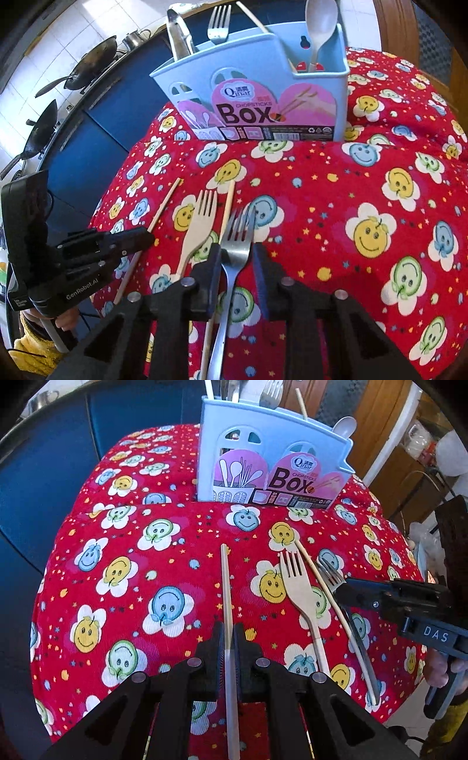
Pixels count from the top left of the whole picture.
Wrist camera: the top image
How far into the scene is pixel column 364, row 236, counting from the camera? 97 millimetres
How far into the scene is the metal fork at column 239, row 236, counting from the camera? 133 millimetres
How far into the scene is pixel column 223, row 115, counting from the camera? 163 millimetres
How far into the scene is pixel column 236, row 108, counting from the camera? 152 millimetres
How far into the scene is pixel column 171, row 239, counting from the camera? 167 millimetres
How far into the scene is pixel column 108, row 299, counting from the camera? 167 millimetres
